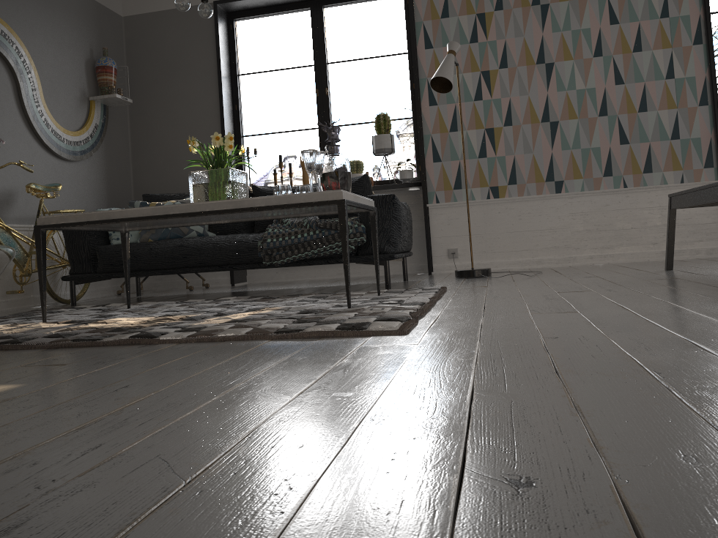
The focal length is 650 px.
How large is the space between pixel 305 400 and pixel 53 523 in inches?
20.7

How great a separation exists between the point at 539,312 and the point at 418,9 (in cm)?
398

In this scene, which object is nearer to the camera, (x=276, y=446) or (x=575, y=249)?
(x=276, y=446)

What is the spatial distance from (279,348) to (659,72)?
14.9 ft

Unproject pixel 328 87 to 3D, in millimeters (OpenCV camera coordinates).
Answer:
(-279, -1667, 5851)

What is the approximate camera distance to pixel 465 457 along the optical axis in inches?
32.1

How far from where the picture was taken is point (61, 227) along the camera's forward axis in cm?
290

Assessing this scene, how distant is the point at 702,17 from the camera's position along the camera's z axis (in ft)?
16.4

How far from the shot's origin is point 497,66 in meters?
5.34

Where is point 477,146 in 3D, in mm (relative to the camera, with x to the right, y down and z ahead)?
(996, -1030, 5403)

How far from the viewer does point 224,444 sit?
92cm

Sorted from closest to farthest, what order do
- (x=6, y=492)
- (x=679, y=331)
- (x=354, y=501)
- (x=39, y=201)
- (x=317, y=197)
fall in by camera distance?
(x=354, y=501) → (x=6, y=492) → (x=679, y=331) → (x=317, y=197) → (x=39, y=201)

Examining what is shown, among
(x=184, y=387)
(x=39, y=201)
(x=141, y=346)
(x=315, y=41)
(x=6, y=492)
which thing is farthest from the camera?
(x=315, y=41)

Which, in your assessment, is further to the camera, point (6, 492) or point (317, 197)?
point (317, 197)

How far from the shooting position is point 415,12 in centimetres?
545

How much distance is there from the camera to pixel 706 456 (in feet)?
2.48

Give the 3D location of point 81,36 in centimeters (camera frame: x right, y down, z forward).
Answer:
(-236, -197, 538)

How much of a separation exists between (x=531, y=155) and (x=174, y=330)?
386 centimetres

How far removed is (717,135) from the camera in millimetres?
4992

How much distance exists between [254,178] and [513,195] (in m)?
34.2

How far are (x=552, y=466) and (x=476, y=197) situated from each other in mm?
4807

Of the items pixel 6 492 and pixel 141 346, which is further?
pixel 141 346

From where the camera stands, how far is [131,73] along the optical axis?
6022 millimetres
